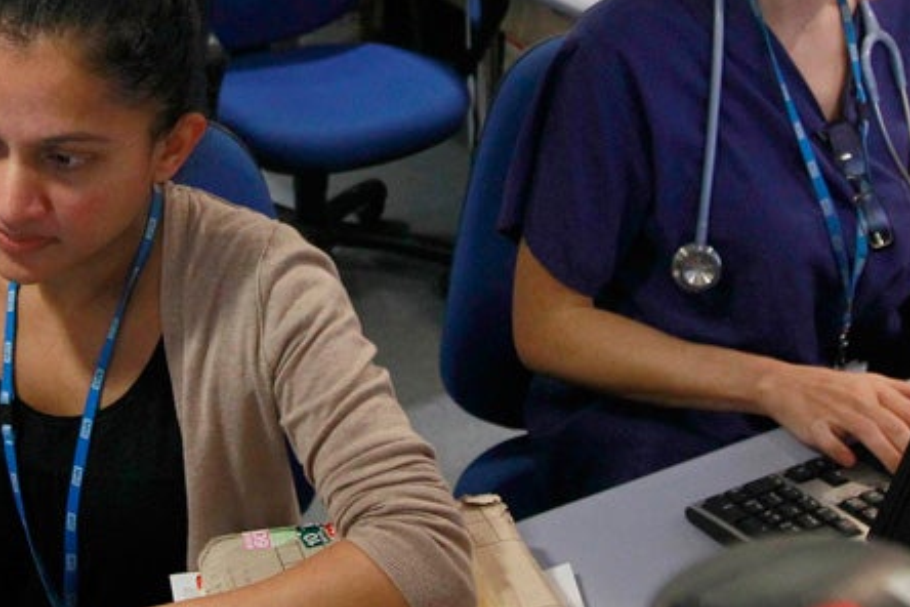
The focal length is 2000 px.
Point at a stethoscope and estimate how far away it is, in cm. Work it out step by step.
Position in the image: (861, 58)
Opposite edges: (669, 259), (892, 37)
Apparent size = √((892 − 669)² + (259 − 37)²) = 315 px
Physical size ≈ 29.8 cm
Depth = focal length × physical size ÷ apparent size = 2000 × 29.8 ÷ 315 = 189.2 cm
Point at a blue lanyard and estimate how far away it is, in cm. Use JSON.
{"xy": [80, 429], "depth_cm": 169.4}
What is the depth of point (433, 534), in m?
1.55
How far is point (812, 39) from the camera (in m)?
1.96
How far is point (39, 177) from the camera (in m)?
1.62
